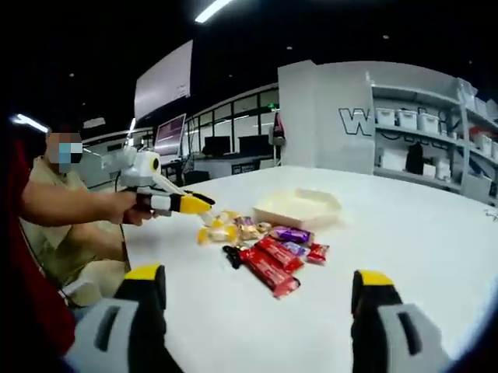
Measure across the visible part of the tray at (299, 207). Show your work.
Real size ≈ 19.1 cm
Edges: (256, 205), (341, 213)
Size in the image = √((341 - 256)² + (213 - 205)²) = 85 px
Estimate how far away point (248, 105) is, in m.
3.707
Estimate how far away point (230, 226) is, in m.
0.304
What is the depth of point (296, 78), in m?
2.270
